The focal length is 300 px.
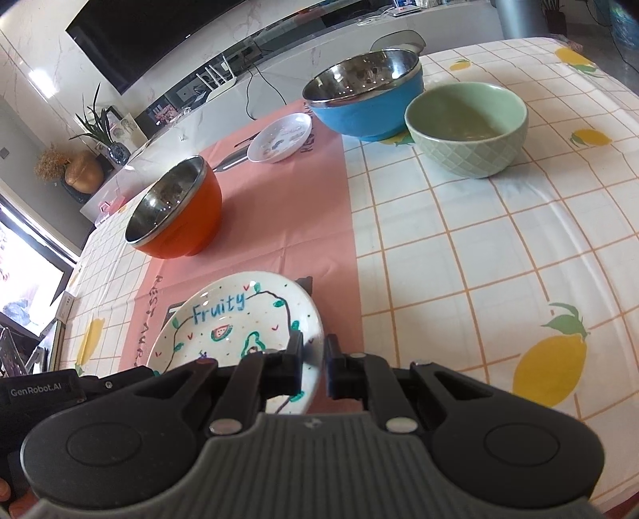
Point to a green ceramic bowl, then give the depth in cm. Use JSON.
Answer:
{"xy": [467, 148], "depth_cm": 16.1}

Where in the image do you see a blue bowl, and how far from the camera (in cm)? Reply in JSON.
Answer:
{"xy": [368, 108], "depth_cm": 23.2}

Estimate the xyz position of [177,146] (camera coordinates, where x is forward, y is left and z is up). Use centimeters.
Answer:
(154.7, 82.0, 72.6)

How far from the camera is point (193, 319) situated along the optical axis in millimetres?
207

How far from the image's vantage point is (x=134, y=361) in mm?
277

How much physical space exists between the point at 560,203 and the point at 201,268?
1.103ft

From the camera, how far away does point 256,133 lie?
1.468 feet

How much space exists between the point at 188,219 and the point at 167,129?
5.372 feet

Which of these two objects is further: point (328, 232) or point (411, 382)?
point (328, 232)

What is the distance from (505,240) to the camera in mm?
172

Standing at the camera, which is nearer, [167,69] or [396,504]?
[396,504]

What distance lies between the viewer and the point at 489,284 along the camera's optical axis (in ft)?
0.536

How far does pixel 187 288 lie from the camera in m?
0.297

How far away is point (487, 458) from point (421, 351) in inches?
5.01

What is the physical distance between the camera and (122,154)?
64.69 inches

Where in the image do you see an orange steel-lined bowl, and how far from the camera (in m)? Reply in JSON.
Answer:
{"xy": [180, 224], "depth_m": 0.267}

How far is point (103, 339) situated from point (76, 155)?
2270mm

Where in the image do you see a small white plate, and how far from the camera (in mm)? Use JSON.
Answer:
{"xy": [280, 138], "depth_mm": 382}

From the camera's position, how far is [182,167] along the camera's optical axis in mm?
325

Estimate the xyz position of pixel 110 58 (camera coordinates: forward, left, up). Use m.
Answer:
(1.106, 1.201, 1.237)

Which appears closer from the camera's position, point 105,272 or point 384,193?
point 384,193
